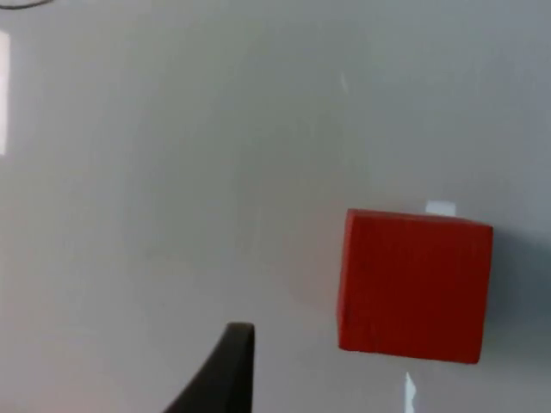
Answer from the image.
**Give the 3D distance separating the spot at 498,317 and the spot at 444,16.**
About 0.136 m

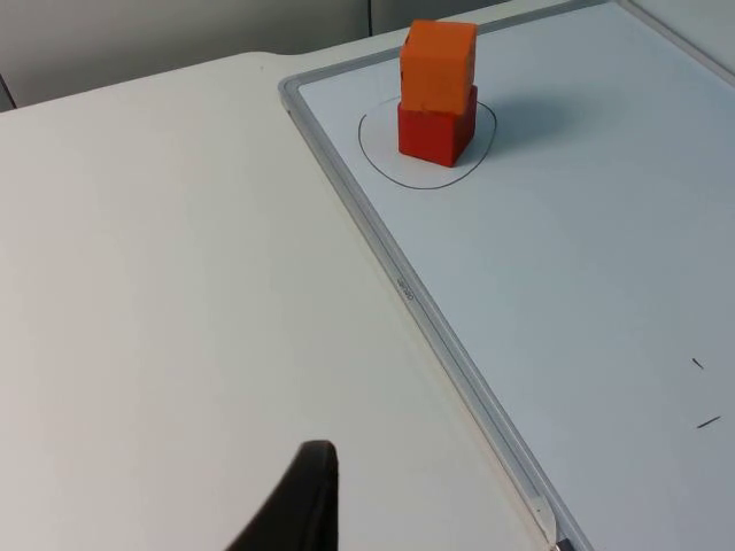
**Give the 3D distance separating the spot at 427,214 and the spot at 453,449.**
About 0.203 m

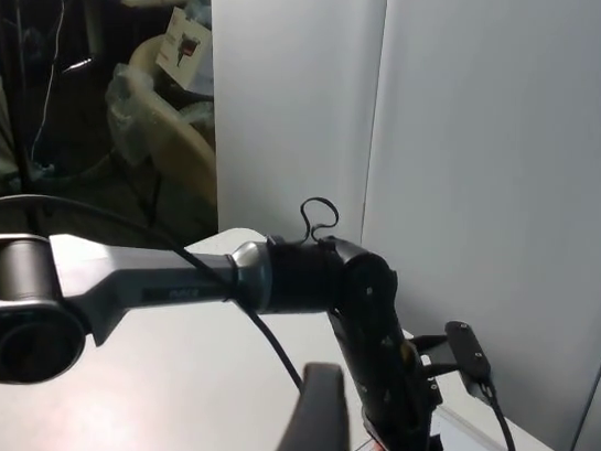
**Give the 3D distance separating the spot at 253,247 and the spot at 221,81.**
About 0.766 m

